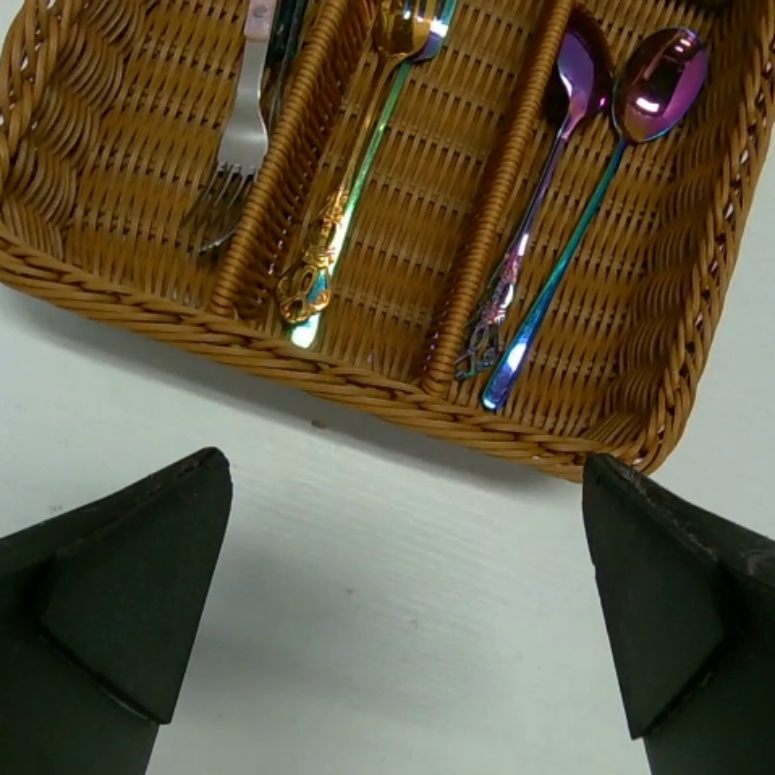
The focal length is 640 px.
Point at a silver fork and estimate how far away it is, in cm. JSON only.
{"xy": [237, 154], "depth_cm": 28.7}
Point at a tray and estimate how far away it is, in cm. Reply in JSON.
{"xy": [681, 324], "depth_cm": 26.8}
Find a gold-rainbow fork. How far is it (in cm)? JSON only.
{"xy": [345, 203], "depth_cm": 29.2}
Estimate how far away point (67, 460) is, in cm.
27.9
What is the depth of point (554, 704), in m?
0.308
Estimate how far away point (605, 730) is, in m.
0.311
